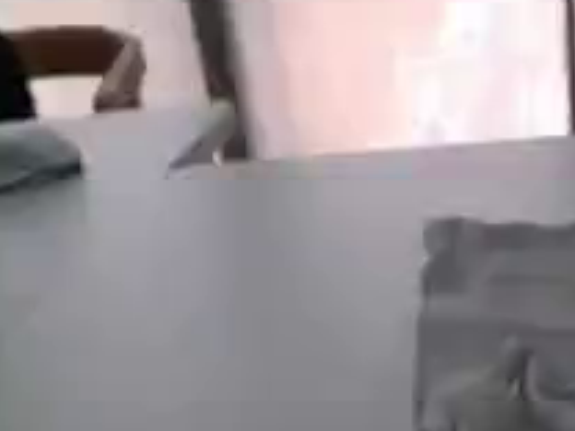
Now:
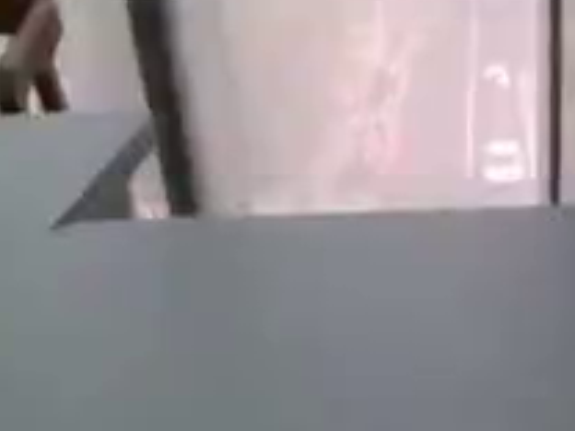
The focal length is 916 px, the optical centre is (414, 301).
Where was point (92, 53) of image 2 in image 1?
[169, 91]
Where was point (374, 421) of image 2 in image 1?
[394, 250]
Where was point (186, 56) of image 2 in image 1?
[251, 89]
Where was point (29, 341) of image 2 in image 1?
[160, 228]
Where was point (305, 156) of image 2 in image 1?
hidden
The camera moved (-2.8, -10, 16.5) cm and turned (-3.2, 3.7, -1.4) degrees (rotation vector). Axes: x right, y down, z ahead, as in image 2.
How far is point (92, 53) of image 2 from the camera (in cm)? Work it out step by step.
In image 1: (169, 91)
Lens distortion: small
Without the rotation = (169, 91) rotated by (3.2, -3.7, 1.4) degrees = (106, 25)
Shift in y = 25 - 53 = -28 px
Pixels from centre = 25 - 301 = -276 px
Depth = (focal length · move down - pixels from centre · move ahead) / shift = (916 · (-10) - (-276) · 16.5) / (-28) = (-9160 - (-4554)) / (-28) = -4606 / (-28) = 164.5 cm
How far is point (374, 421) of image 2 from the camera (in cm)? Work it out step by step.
In image 1: (394, 250)
Lens distortion: small
Without the rotation = (394, 250) rotated by (3.2, -3.7, 1.4) degrees = (336, 197)
Shift in y = 197 - 421 = -224 px
Pixels from centre = 197 - 301 = -104 px
Depth = (focal length · move down - pixels from centre · move ahead) / shift = (916 · (-10) - (-104) · 16.5) / (-224) = (-9160 - (-1716)) / (-224) = -7444 / (-224) = 33.2 cm
